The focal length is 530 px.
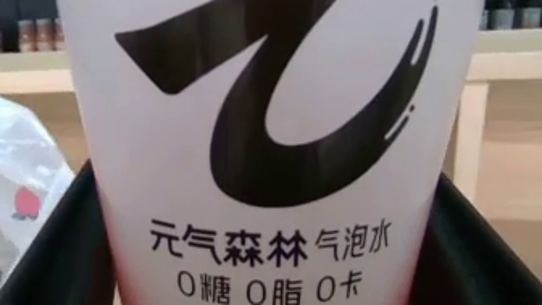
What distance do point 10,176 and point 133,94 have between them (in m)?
0.315

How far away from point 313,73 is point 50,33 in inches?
76.28

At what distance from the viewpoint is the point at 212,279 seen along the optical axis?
8.0cm

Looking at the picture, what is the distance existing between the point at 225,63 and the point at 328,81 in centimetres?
1.3

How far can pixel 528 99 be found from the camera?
1.489 feet

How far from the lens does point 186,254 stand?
0.079 m

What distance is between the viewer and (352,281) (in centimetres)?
8.4

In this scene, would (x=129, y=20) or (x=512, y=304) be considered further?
(x=512, y=304)

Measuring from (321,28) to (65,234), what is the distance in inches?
2.31

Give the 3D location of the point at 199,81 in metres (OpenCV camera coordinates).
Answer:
(-0.009, -0.009, 0.066)

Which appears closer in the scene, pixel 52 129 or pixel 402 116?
pixel 402 116

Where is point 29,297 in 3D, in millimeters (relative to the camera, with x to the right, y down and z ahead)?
(-38, 23, 78)

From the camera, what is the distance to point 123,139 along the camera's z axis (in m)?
0.074

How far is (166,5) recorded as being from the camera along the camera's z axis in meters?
0.063

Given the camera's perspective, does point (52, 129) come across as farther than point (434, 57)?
Yes

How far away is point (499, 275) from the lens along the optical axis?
0.294ft

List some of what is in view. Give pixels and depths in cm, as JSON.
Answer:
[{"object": "bottle", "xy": [276, 129], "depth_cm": 6.9}]

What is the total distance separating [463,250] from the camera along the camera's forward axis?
3.74 inches
